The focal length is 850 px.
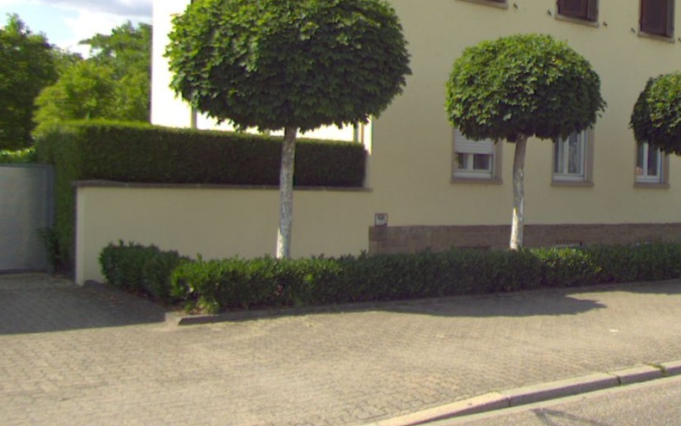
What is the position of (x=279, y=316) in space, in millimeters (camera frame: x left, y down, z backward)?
(623, 1063, -9372)

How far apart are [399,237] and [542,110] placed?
3.76 meters

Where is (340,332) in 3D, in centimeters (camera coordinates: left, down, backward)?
(-2, 113, -853)

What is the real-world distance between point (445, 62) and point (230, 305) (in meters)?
6.99

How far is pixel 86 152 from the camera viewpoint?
471 inches

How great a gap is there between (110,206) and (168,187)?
81cm

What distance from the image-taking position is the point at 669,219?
59.6 feet

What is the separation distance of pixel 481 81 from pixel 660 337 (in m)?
5.00

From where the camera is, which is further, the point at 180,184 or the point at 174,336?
the point at 180,184

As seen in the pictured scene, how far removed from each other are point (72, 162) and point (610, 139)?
409 inches

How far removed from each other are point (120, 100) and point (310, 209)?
1129 cm

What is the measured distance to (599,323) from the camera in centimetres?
918

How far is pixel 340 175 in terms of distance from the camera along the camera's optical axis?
14.0 m

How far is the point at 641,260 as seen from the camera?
41.3ft

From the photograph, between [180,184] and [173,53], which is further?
[180,184]

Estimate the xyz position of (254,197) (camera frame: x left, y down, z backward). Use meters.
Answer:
(1.25, -0.23, -13.10)

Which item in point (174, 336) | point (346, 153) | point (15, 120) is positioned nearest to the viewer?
point (174, 336)

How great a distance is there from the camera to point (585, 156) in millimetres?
16932

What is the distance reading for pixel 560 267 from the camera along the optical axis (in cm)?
1172

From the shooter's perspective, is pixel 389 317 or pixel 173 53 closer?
pixel 389 317

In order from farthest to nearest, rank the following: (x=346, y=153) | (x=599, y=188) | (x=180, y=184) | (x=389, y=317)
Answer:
1. (x=599, y=188)
2. (x=346, y=153)
3. (x=180, y=184)
4. (x=389, y=317)

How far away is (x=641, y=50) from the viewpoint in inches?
687

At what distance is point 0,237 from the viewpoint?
1287 centimetres
